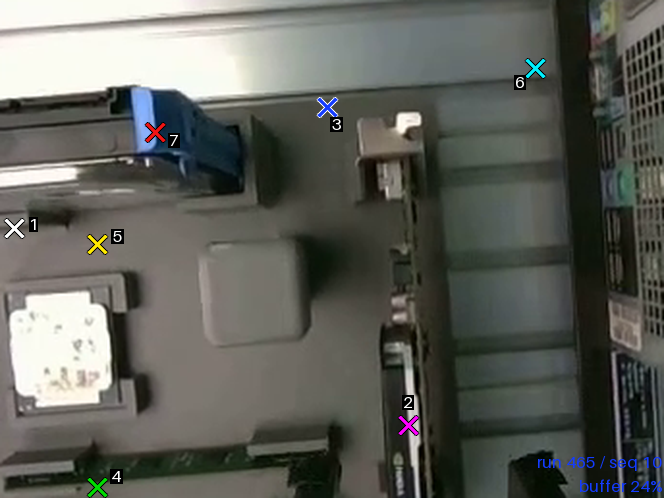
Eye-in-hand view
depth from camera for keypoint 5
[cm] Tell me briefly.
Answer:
Roughly 35.8 cm.
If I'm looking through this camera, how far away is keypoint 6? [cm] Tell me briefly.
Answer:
Roughly 34.9 cm.
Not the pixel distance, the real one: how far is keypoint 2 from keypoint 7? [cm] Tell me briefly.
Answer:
Roughly 14.5 cm.
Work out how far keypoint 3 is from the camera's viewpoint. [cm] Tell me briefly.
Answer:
Looks like 35.2 cm.
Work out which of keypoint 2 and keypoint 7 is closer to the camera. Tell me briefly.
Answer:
Closer: keypoint 7
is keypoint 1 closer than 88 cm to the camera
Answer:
Yes
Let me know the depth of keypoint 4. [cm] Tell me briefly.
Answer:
I'd say 33.3 cm.
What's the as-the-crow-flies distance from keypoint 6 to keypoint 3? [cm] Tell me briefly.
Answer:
~9.9 cm
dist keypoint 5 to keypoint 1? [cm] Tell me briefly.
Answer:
Approximately 3.8 cm.
